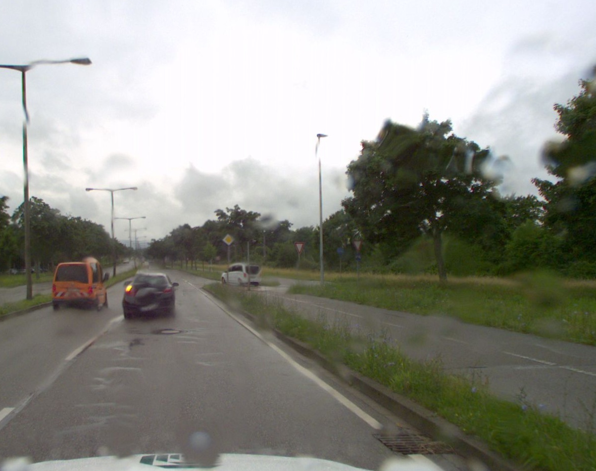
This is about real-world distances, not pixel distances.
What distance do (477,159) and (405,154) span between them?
4.13 m

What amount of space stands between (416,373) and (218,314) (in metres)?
11.2

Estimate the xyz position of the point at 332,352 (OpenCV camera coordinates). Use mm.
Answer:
(450, 1817, 7930)

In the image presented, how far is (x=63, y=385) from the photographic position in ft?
19.0

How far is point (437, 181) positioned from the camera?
3880 cm

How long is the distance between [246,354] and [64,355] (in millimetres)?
3227

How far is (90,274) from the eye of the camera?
15526 millimetres

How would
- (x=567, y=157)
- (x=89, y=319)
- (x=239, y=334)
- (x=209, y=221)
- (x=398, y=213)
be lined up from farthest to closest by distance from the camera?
(x=398, y=213), (x=567, y=157), (x=209, y=221), (x=89, y=319), (x=239, y=334)

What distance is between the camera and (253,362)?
795cm

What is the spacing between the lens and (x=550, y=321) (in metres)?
11.0

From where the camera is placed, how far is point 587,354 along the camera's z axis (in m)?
8.17

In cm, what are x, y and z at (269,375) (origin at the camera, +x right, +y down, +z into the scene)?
(-44, 197, 700)

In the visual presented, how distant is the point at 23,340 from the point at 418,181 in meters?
32.3

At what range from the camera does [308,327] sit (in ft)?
33.0

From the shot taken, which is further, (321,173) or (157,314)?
(321,173)

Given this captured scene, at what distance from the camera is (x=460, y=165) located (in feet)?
108

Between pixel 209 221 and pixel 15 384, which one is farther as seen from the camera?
pixel 209 221

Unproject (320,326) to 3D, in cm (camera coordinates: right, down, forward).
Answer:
(33, 172, 962)

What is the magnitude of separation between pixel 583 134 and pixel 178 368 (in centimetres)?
2828

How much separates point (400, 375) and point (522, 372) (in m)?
1.75

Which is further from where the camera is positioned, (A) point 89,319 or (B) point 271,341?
(A) point 89,319

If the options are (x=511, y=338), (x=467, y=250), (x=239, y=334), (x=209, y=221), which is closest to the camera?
(x=511, y=338)

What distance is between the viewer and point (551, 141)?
1234 inches
